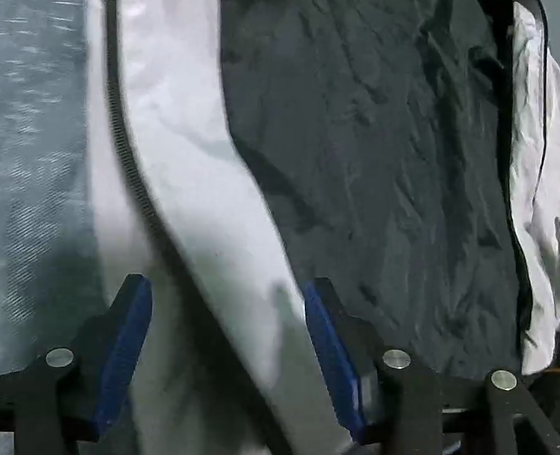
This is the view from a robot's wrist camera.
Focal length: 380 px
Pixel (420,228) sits 25.3 cm from the camera.
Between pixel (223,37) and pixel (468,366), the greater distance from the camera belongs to pixel (468,366).
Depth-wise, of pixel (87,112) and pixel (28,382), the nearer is pixel (28,382).
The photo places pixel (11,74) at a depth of 14.6 cm.
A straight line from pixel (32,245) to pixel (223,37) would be 15.2 cm long.
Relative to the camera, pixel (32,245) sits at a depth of 14.5 cm.
